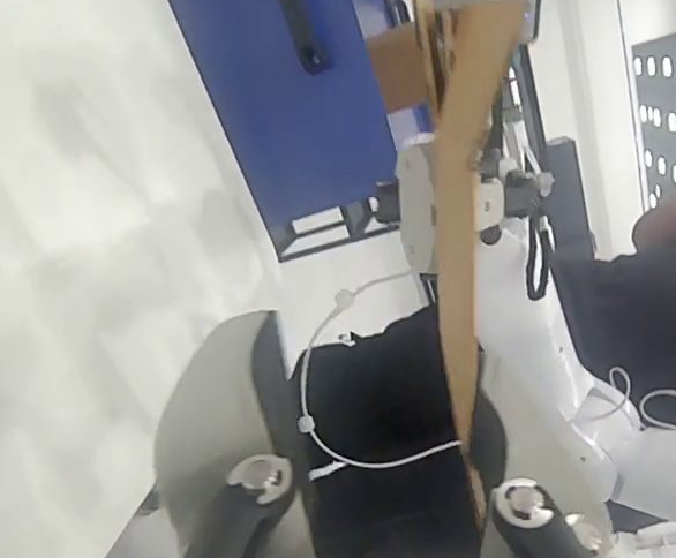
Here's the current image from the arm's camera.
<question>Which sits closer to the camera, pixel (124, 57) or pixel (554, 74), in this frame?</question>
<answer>pixel (124, 57)</answer>
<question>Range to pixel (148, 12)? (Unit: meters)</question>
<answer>0.515 metres</answer>
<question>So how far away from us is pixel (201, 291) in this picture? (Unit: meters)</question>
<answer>0.462 metres</answer>
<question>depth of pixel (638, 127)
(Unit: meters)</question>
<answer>6.946 metres</answer>
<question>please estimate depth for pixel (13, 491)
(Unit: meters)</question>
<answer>0.253 metres</answer>
